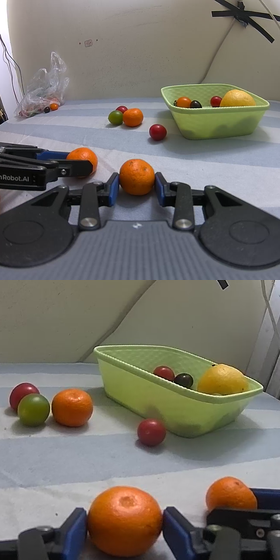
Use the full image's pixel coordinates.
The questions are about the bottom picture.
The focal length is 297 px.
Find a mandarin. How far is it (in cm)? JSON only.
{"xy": [125, 520], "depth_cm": 13.5}
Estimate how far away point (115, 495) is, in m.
0.145
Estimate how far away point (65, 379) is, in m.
0.392
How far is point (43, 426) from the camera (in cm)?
26.5
